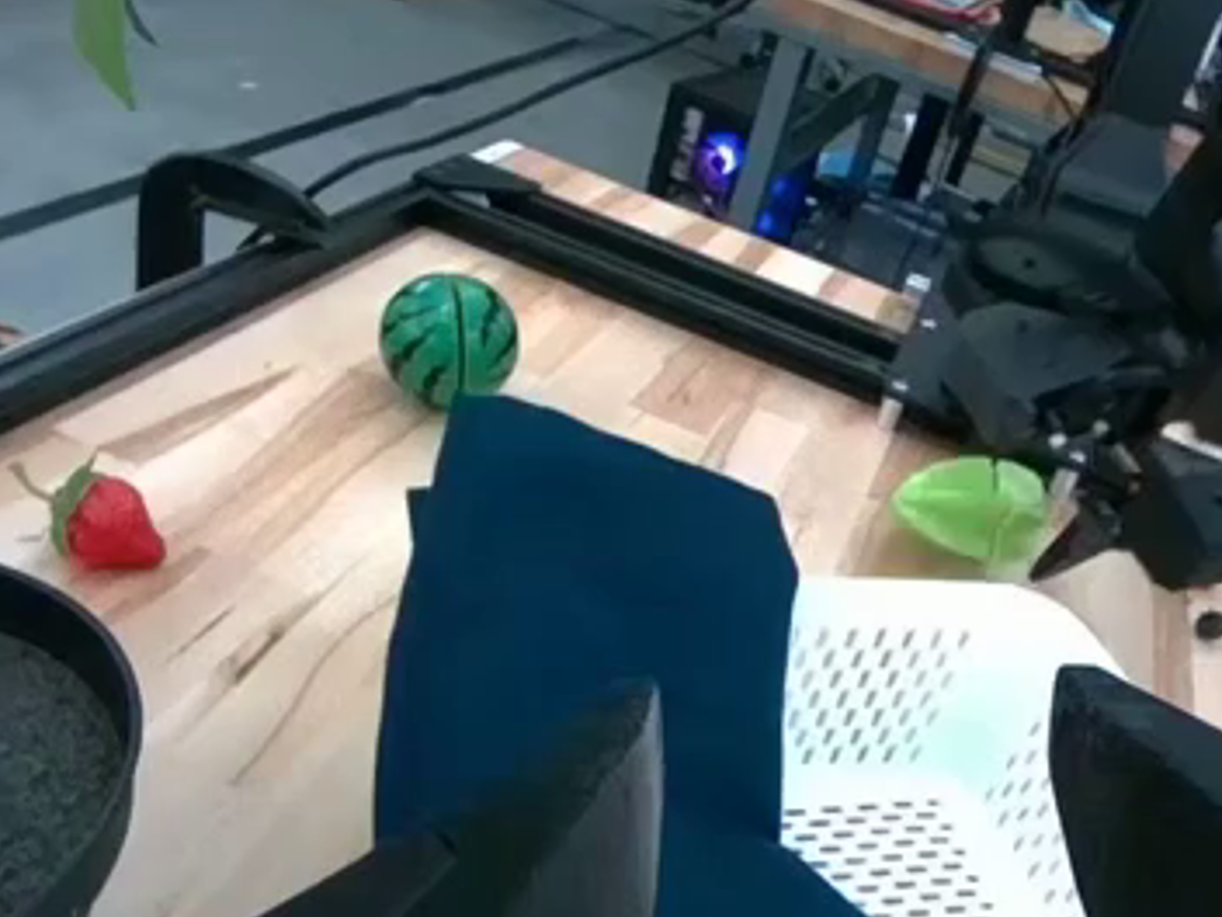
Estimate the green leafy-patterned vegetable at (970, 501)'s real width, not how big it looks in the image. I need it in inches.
1.9 inches
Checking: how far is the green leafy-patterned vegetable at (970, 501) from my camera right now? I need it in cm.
54.1 centimetres
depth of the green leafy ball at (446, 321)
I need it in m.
0.509 metres
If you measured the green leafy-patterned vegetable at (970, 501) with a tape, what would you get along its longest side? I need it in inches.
2.8 inches
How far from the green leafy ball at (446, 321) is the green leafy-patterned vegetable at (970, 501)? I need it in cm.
25.9 centimetres
